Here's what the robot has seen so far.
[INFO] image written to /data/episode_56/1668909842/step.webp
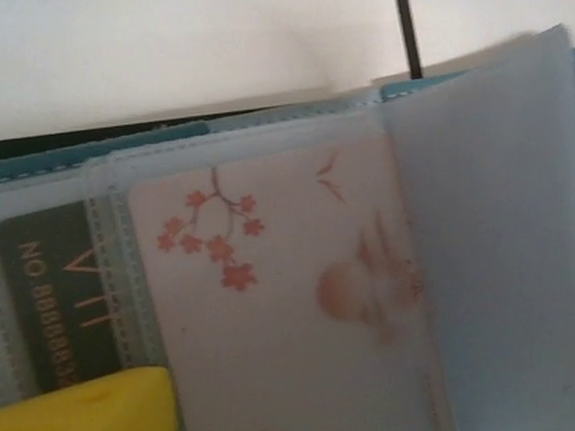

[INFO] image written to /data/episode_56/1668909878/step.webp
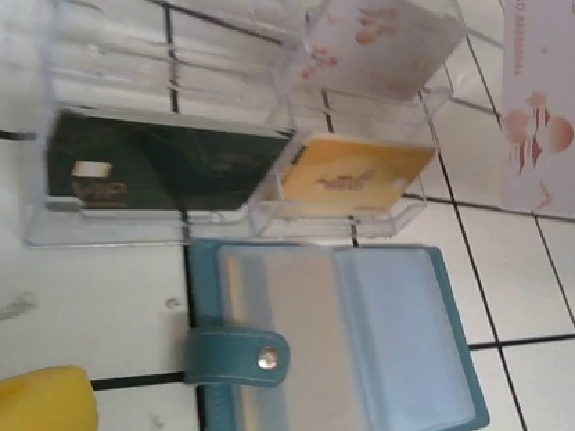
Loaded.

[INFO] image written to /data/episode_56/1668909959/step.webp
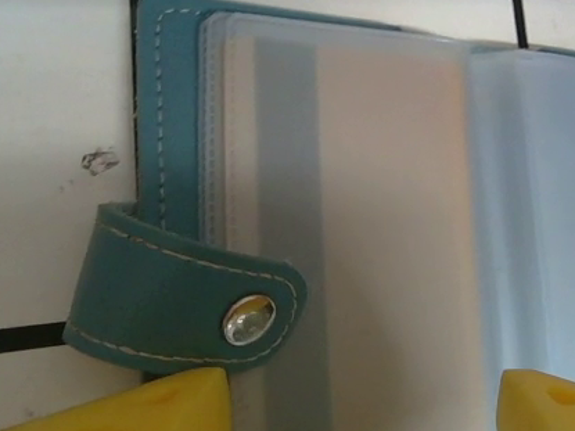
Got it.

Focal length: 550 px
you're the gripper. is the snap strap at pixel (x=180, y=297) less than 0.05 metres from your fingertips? yes
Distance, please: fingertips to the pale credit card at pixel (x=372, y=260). 0.029 metres
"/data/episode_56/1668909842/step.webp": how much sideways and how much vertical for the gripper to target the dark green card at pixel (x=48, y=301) 0.050 metres to the left, 0.019 metres up
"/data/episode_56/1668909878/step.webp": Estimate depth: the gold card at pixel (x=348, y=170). 0.277 metres
